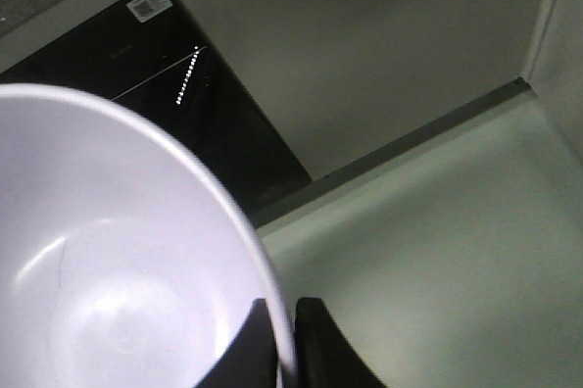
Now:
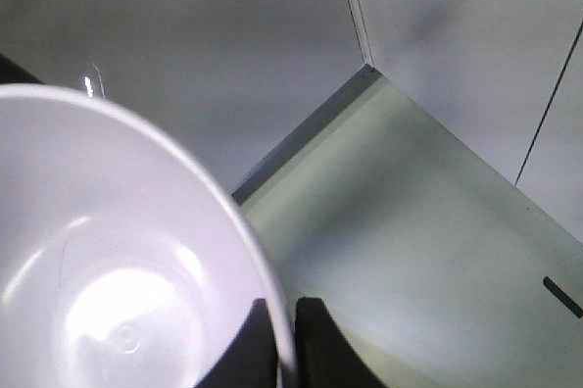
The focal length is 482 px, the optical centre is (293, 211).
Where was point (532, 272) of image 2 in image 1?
out of view
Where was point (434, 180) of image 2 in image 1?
[551, 221]
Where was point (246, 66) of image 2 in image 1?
[399, 51]
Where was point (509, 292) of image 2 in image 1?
out of view
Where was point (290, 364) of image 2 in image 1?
moved
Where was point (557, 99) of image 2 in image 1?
out of view
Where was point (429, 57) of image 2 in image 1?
out of view
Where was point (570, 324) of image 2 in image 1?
out of view
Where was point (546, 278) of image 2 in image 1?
out of view
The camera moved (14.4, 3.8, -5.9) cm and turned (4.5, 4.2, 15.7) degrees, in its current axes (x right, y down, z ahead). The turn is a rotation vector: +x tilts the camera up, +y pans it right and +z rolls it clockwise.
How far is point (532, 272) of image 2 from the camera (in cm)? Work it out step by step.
In image 1: out of view, so can't triangulate
Depth by eye ≈ 107.1 cm
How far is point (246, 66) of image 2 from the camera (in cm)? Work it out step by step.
In image 1: (399, 51)
Lens distortion: small
With the camera's turn undone = (399, 51) rotated by (-4.5, -4.2, -15.7) degrees = (320, 76)
Shift in x = 320 - 246 = 74 px
Pixels from centre = 320 - 293 = 27 px
Depth = (focal length · move right - pixels from centre · move ahead) / shift = (482 · 14.4 - 27 · (-5.9)) / 74 = (6940.8 - (-159.3)) / 74 = 7100.1 / 74 = 95.9 cm
